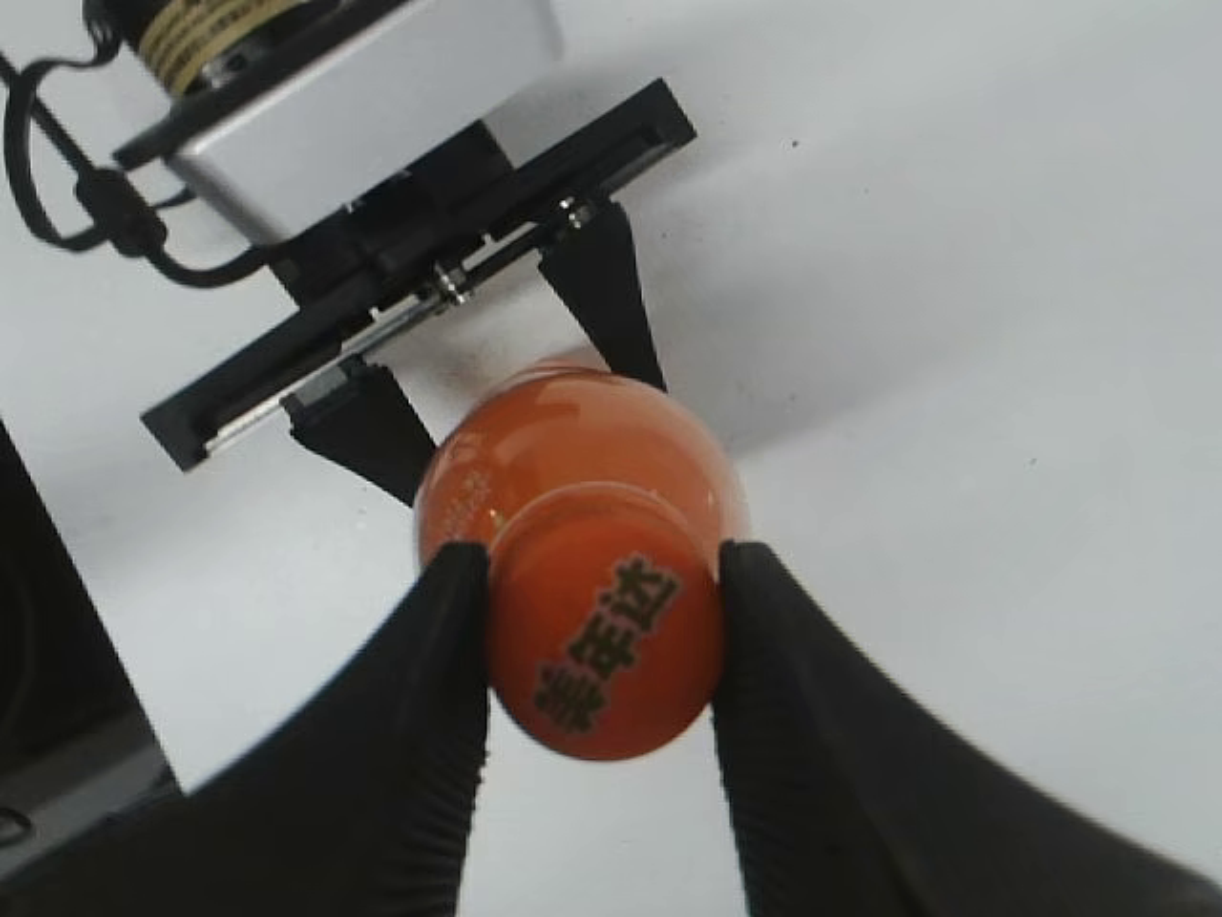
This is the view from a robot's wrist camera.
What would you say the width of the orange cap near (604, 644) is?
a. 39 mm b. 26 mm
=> b
